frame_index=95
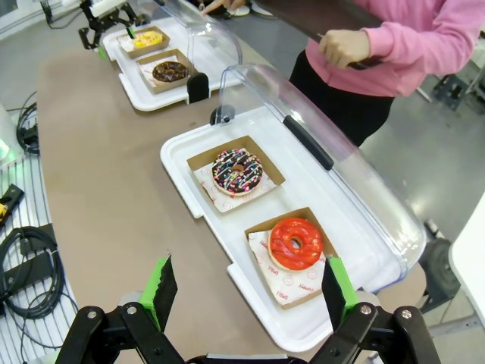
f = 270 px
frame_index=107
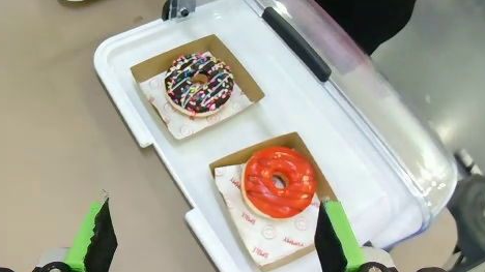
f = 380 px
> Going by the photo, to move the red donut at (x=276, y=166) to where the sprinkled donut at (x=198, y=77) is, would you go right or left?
left
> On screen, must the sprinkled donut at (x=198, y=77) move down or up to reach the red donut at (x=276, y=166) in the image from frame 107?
down
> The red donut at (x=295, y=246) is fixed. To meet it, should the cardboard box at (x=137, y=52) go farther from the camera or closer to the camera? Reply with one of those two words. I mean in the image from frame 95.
closer
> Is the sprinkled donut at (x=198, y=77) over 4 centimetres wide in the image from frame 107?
Yes.
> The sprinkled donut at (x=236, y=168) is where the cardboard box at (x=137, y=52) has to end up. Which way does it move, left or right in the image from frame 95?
right
